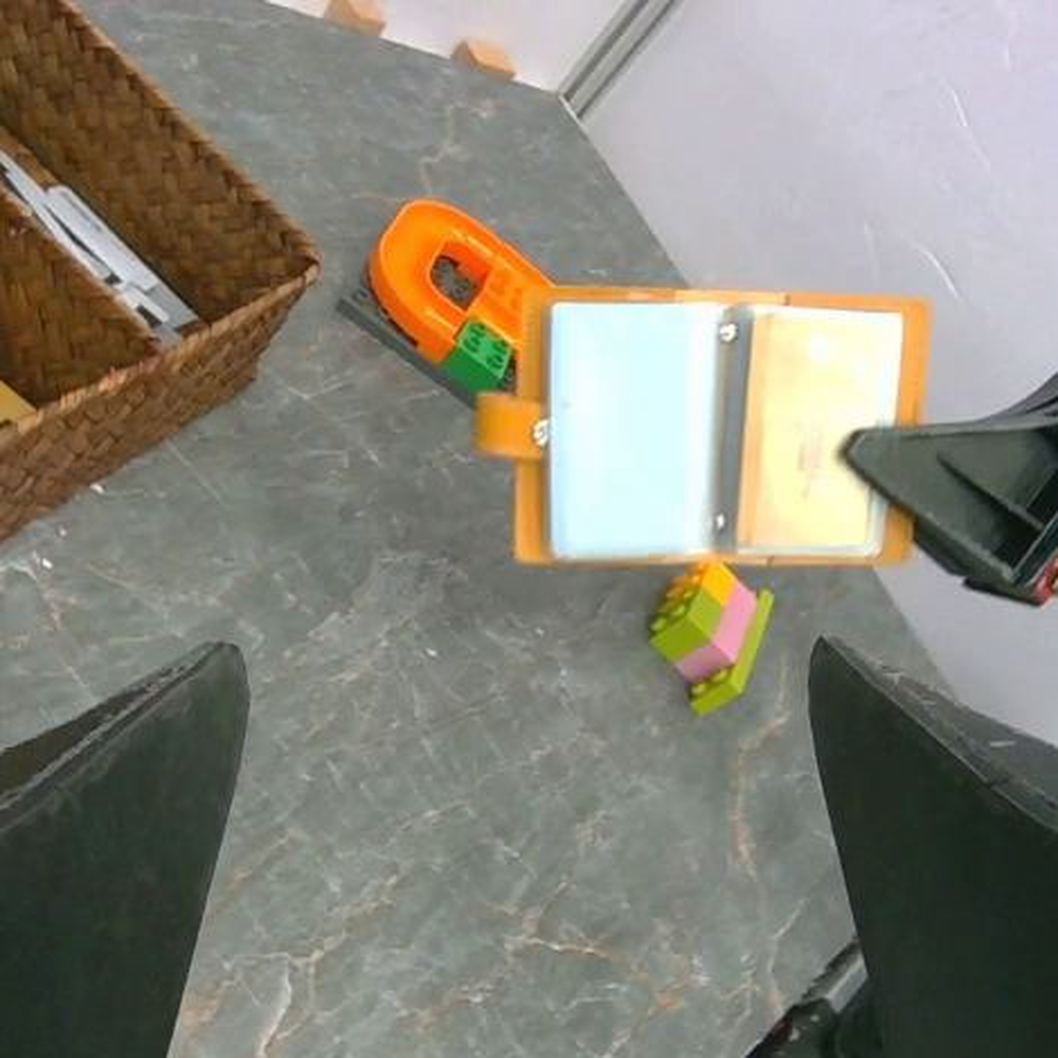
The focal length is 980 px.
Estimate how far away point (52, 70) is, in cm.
42.1
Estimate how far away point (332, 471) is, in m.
0.467
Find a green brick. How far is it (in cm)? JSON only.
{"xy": [685, 624], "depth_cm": 53.4}
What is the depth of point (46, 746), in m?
0.101
